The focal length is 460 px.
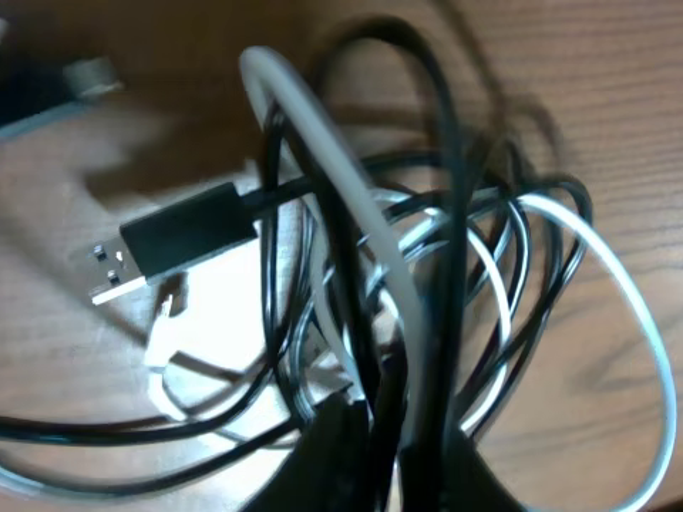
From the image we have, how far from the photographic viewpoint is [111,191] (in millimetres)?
120

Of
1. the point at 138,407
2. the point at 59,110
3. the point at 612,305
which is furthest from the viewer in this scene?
the point at 612,305

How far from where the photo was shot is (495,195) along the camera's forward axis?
0.464 feet

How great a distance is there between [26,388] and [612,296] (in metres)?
0.21

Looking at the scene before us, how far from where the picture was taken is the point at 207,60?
0.362ft

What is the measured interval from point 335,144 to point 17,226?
0.08 meters

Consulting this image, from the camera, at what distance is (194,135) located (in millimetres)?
118

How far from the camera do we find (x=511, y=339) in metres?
0.17

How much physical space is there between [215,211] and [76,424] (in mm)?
89

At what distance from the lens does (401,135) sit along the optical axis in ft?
0.42

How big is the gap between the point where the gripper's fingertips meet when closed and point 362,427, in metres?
0.01

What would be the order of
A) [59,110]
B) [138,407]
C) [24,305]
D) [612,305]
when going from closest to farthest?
[59,110], [24,305], [138,407], [612,305]

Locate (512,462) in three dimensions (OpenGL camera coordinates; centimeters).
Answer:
(8.5, -10.2, -22.0)

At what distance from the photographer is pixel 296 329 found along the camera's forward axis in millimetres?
147

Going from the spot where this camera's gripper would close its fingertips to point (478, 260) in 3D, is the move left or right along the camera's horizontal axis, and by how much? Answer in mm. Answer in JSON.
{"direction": "right", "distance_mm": 38}

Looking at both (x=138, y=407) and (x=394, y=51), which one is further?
(x=138, y=407)

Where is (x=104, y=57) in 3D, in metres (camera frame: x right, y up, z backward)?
(-0.052, 0.044, -0.106)

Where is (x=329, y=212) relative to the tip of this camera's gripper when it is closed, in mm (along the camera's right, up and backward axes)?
(-11, 45, -28)

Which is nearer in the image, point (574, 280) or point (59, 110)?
point (59, 110)

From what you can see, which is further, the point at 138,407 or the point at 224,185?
the point at 138,407

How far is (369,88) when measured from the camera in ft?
0.40

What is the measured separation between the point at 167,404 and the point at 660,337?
0.689 ft

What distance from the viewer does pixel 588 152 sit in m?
0.14

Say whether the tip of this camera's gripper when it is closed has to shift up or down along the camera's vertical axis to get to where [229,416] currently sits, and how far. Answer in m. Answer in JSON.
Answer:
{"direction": "down", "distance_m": 0.020}

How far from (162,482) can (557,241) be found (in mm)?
166

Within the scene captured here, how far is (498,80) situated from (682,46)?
64mm

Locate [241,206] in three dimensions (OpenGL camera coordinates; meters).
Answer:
(-0.024, 0.012, -0.115)
